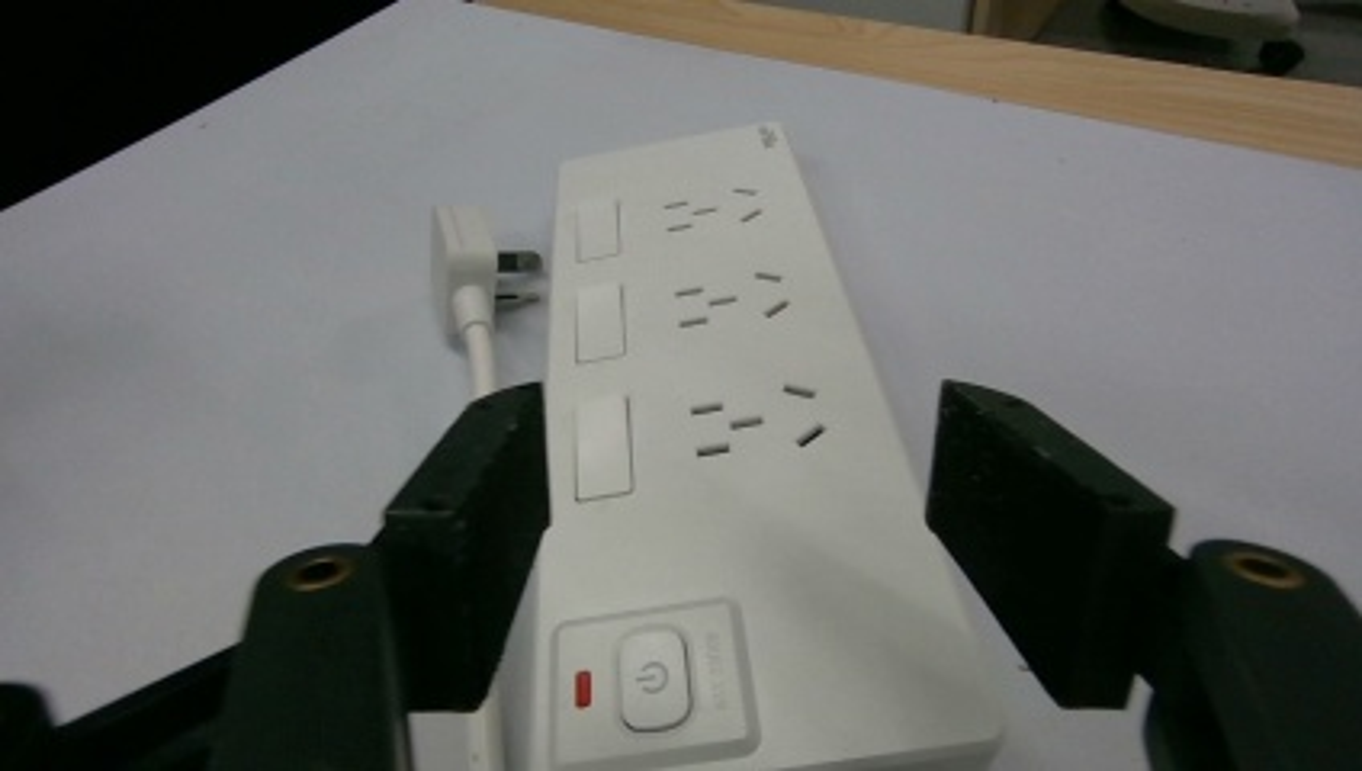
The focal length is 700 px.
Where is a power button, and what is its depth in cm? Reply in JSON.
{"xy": [650, 682], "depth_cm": 13.1}
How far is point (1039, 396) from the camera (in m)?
0.19
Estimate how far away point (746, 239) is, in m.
0.21
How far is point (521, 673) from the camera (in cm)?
16.3
